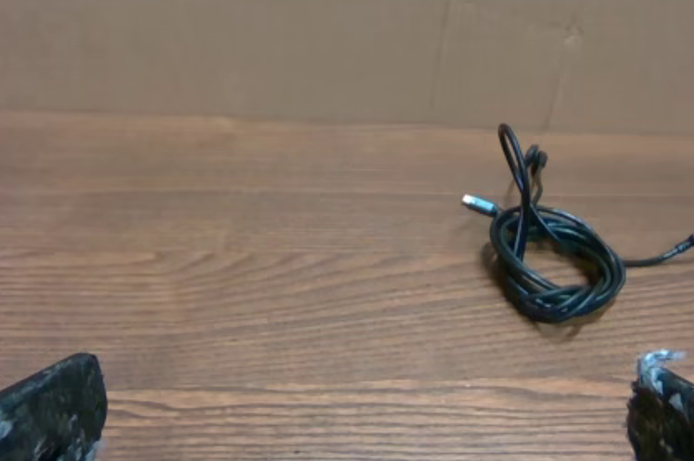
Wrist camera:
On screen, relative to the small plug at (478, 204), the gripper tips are lower.
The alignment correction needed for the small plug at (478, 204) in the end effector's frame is 91 mm right and 144 mm down.
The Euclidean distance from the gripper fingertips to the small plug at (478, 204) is 393 mm.
